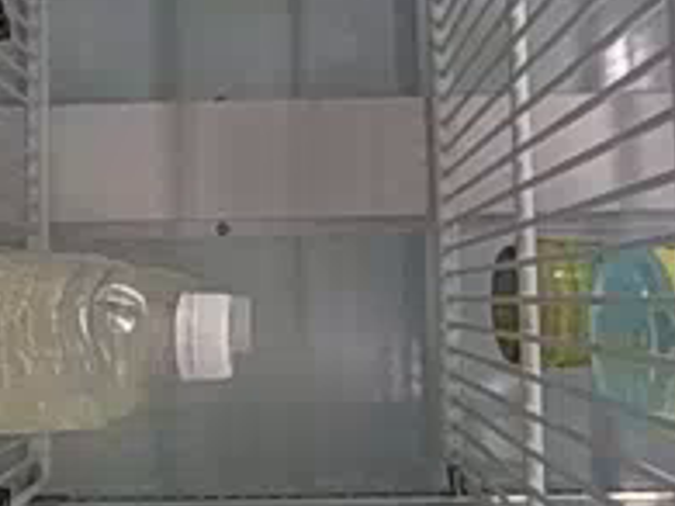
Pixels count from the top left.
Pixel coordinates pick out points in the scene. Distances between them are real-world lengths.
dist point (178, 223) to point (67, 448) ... 18.1 cm.
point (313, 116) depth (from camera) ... 52.6 cm.
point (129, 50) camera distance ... 54.0 cm.
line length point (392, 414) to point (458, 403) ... 6.0 cm.
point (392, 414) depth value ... 53.9 cm.
